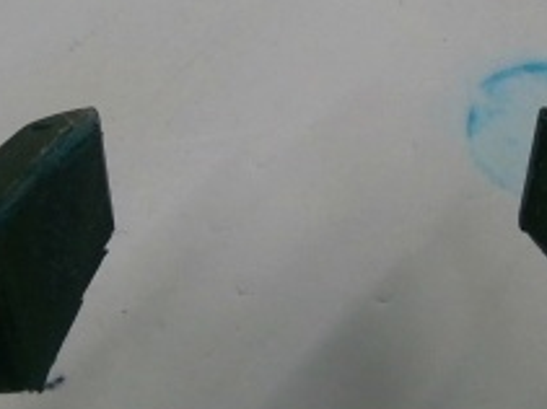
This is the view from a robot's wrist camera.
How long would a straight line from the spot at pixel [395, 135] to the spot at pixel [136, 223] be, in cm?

8

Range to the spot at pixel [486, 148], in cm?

16

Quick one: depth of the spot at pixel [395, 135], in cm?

16

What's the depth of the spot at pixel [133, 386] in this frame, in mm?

143

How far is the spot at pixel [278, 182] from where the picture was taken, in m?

0.16

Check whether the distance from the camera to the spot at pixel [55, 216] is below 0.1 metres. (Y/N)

Y

